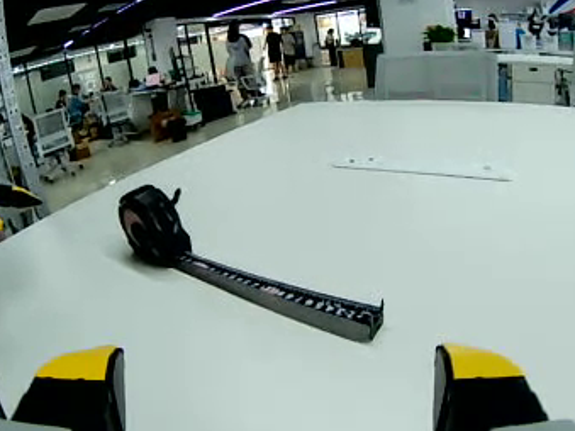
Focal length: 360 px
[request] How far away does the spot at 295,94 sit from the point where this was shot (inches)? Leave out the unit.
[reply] 180.8
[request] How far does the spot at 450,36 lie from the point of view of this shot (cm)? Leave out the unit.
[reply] 284.5
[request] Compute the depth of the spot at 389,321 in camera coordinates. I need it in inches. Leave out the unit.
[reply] 10.4
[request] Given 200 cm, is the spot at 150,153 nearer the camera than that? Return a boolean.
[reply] false
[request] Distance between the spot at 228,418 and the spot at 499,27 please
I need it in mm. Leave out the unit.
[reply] 5497
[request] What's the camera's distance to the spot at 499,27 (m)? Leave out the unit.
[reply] 3.898
